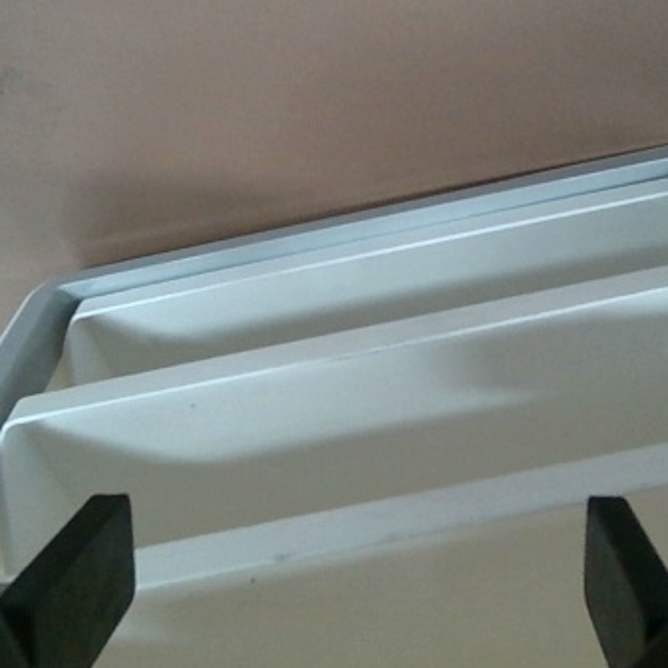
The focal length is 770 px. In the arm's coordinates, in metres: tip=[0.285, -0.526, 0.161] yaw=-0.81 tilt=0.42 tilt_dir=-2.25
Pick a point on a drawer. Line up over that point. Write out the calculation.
Drawer: at (364, 639)
Going straight down, the gripper lands at: (353, 195)
Offset right in the image ~ -0.002 m
Offset up in the image ~ -0.052 m
Image right, in the arm's axes = (cos(yaw), sin(yaw)) = (cos(-0.81), sin(-0.81)) = (0.689, -0.724)
Image up, in the arm's axes = (-sin(yaw), cos(yaw)) = (0.724, 0.689)
Move = offset right * image right + offset up * image up = -0.002 * (0.689, -0.724) + (-0.052) * (0.724, 0.689) = (-0.039, -0.034) m
Target = tip + move = (0.285, -0.526) + (-0.039, -0.034) = (0.246, -0.560) m
Distance to move = sqrt((-0.039)**2 + (-0.034)**2) = 0.052 m
Already lined up (within 0.02 m)? 0.052 >= 0.02, so no
